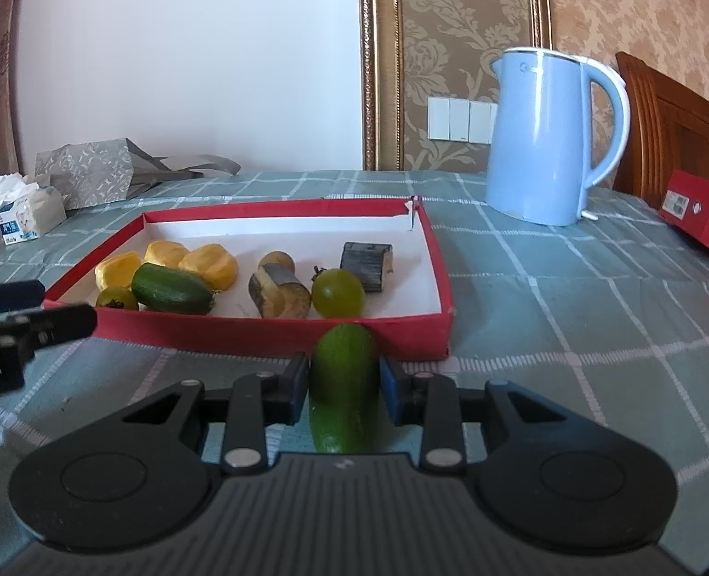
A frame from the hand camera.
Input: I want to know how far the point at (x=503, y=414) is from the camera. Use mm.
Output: 71
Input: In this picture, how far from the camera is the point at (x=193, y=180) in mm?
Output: 615
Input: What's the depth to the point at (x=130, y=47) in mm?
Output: 606
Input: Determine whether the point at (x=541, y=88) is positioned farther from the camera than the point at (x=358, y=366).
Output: yep
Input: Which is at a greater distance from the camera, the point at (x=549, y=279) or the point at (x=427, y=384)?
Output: point at (x=549, y=279)
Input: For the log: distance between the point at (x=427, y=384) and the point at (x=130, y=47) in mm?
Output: 1058
